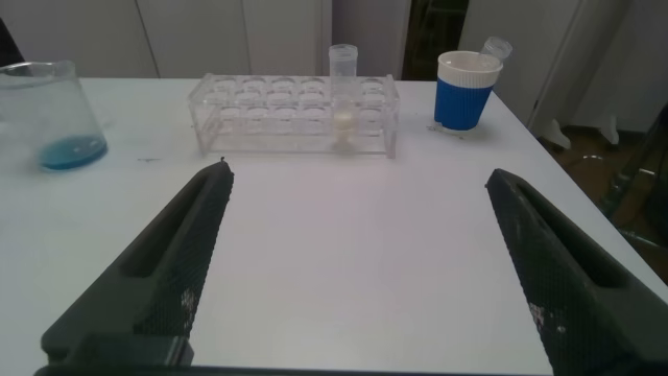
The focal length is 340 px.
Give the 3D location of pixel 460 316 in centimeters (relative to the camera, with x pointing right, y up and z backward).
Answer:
(9.7, -9.4, -25.4)

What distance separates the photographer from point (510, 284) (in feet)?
0.90

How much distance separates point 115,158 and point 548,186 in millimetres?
509

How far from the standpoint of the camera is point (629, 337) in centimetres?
6.5

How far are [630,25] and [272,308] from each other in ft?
6.74

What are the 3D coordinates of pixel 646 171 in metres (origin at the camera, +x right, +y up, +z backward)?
(1.415, 0.092, -1.505)

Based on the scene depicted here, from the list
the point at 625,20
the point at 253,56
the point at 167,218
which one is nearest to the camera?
the point at 167,218

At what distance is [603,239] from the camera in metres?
0.31

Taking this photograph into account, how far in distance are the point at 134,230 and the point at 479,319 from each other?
312 mm

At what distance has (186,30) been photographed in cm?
129.1

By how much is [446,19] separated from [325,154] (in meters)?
2.53

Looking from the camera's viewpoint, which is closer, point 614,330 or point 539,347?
point 614,330

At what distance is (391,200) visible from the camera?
13.93 inches

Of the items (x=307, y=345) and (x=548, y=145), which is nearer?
(x=307, y=345)

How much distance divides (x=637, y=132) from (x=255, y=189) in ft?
7.30

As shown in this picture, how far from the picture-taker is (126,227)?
0.32m

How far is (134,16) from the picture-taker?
4.163ft

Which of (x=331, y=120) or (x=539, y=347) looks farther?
(x=331, y=120)

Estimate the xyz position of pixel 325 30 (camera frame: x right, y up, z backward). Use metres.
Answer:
(-0.020, 0.497, -1.039)

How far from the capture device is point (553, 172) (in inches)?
15.51

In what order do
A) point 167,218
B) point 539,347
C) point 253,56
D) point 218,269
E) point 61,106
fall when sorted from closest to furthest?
point 167,218, point 539,347, point 218,269, point 61,106, point 253,56

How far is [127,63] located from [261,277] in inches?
56.12

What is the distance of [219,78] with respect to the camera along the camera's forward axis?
42.7 centimetres
